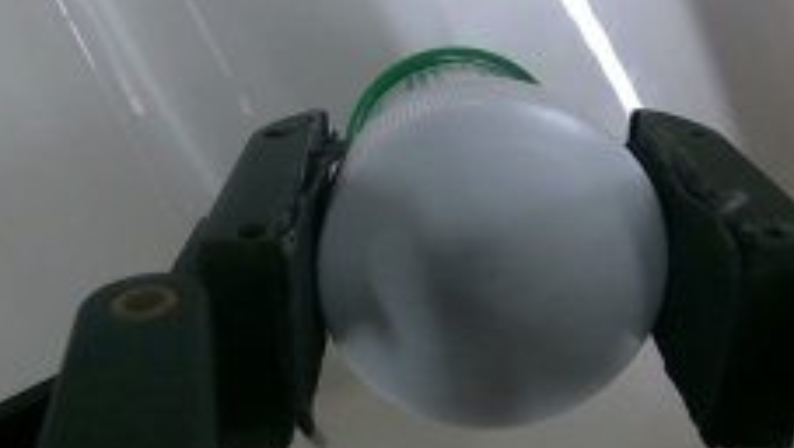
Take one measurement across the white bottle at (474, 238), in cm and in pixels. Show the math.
True span ≈ 3.9 cm
Opposite edges: (332, 201), (663, 288)
Span in the image = sqrt((663 - 332)^2 + (288 - 201)^2) = 342 px
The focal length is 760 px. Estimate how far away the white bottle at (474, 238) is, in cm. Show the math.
Depth = focal length * true span / span in the image = 760 * 3.9 / 342 = 8.7 cm
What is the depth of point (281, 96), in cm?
17.4
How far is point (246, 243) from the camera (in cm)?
7.3
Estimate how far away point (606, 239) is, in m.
0.085
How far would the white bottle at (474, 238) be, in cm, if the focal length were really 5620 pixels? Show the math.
Depth = focal length * true span / span in the image = 5620 * 3.9 / 342 = 64.1 cm
